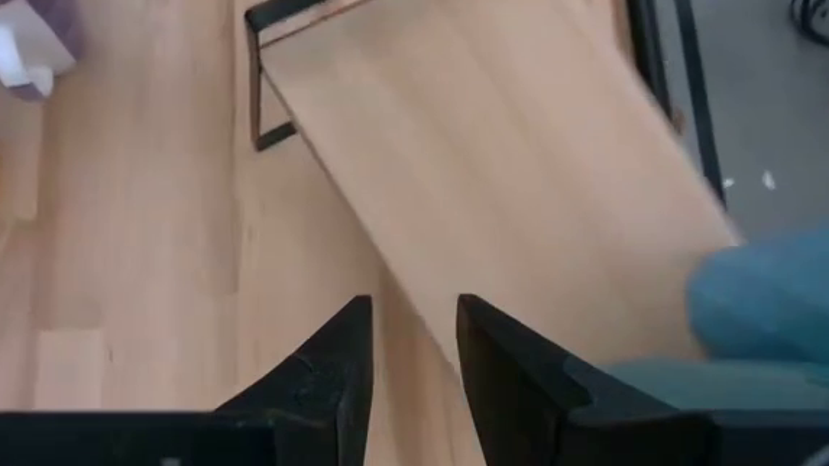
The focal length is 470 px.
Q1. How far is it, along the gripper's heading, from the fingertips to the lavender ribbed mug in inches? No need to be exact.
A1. About 8 inches.

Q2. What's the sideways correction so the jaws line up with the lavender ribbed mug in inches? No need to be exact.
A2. It's 9 inches left.

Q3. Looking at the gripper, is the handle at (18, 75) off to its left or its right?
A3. Left!

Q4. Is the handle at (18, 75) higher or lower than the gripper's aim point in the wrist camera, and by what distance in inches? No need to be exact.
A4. Go 2 inches up.

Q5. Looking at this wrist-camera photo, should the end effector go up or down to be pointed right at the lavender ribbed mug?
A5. It's up.

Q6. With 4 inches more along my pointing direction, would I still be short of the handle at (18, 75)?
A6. yes

